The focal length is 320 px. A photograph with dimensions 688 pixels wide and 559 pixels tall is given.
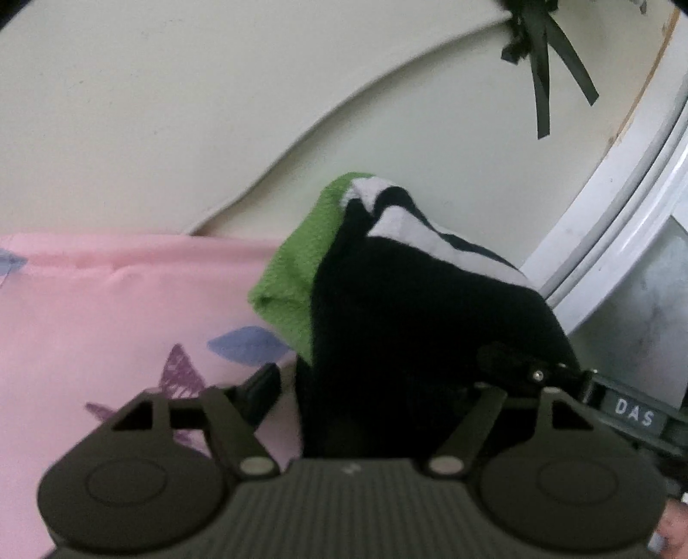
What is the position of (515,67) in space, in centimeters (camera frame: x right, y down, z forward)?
(12.4, -17.2, 17.6)

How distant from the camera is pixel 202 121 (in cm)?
14.3

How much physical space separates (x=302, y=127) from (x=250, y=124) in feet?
0.104

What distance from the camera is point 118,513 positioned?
1.39 inches

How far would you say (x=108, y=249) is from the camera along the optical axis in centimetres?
15.9

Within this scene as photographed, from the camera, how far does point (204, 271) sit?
19.2cm

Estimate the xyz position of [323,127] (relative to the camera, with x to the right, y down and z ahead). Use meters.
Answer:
(-0.017, -0.100, 0.175)

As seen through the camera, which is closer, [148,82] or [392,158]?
[148,82]

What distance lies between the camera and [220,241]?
0.201 m

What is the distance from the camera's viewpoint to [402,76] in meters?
0.163

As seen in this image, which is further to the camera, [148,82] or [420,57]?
[420,57]

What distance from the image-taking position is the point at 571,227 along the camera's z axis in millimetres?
313

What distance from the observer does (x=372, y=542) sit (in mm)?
39

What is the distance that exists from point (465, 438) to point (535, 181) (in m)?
0.307

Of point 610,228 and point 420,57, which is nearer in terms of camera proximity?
point 420,57

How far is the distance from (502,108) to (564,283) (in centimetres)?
23.3

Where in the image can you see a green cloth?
(301, 262)

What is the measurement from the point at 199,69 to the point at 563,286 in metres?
0.412
